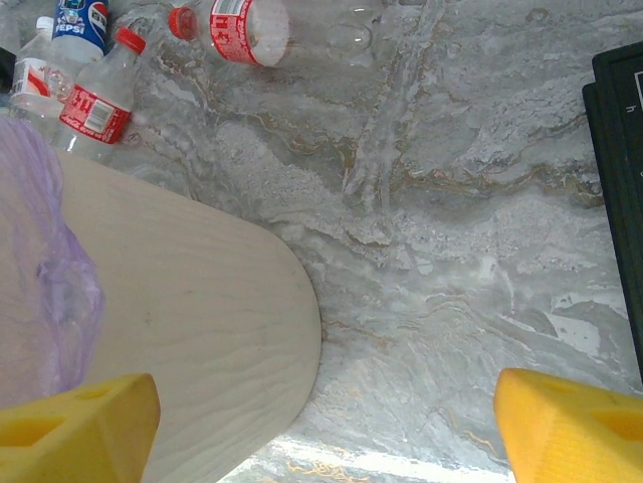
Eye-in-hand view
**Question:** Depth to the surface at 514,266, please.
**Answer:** 28.0 cm

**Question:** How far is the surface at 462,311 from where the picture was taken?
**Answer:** 29.2 cm

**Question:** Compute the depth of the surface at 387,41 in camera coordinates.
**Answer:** 34.6 cm

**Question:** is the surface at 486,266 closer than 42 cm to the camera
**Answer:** yes

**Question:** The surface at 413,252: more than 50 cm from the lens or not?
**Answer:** no

